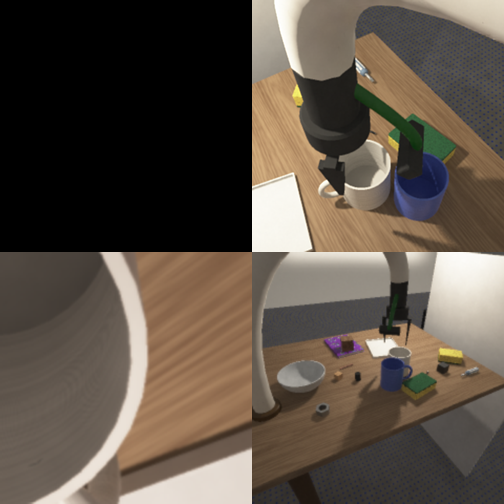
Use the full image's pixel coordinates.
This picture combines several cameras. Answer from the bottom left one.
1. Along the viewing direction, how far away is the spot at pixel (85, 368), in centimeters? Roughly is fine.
I'd say 17 centimeters.
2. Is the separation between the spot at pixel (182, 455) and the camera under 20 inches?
yes
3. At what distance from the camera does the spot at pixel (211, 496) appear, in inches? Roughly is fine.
It's roughly 10 inches from the lens.
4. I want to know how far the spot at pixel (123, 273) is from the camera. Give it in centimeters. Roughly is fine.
Roughly 11 centimeters.
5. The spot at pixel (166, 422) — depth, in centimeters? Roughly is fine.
Somewhere near 24 centimeters.
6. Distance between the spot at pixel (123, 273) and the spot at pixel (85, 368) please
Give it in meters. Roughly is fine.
Approximately 0.06 meters.
